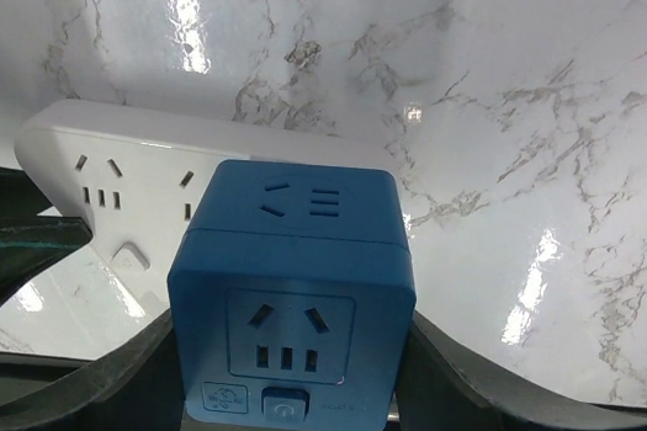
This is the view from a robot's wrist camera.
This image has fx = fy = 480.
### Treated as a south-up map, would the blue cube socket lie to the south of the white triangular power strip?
no

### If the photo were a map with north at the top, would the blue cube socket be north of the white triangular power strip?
no

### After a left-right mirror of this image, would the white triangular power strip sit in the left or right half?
right

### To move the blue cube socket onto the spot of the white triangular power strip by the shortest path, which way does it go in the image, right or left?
left

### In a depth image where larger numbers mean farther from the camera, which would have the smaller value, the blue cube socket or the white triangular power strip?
the blue cube socket

